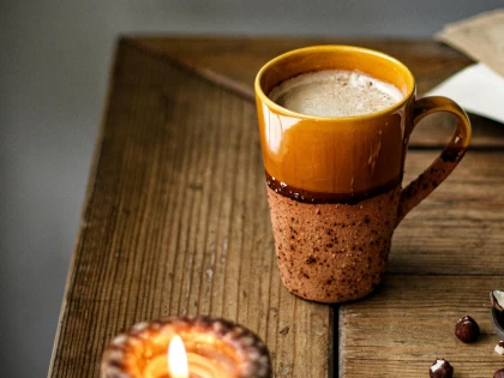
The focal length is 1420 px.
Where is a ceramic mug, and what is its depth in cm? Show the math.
Location: (345, 173)
Opposite edges: (323, 303), (361, 48)
Size in pixels = sqrt((361 - 323)^2 + (303 - 48)^2) = 258 px
Real size: about 13.3 cm
Distance from the camera = focal length * real size / size in pixels = 1420 * 13.3 / 258 = 73.2 cm
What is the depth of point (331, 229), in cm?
73.5
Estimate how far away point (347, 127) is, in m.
0.705
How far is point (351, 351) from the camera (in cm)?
73.4
